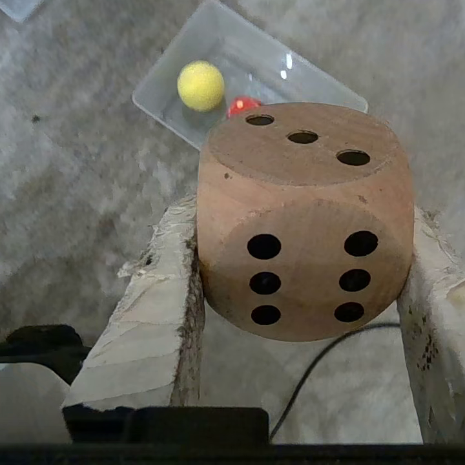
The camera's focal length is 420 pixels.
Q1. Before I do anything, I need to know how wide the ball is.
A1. ~6.4 centimetres

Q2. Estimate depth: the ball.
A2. ~56.1 centimetres

